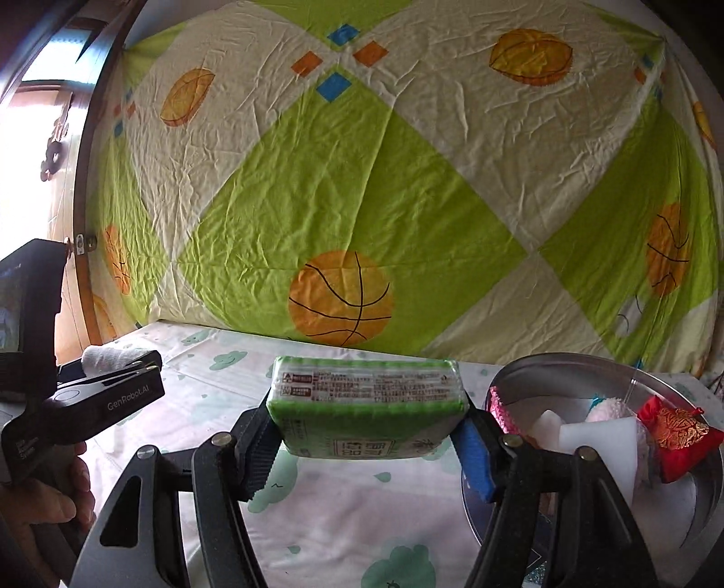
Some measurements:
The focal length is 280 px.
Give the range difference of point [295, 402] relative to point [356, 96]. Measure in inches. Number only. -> -7.5
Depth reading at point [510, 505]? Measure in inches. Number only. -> 1.9
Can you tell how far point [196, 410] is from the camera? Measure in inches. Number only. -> 10.0
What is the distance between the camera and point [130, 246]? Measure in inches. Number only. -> 16.7
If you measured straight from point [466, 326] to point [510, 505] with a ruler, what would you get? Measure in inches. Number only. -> 13.4
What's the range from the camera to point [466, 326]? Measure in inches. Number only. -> 14.6
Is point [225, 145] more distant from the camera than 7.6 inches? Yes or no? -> Yes
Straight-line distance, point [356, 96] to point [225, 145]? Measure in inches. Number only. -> 8.2
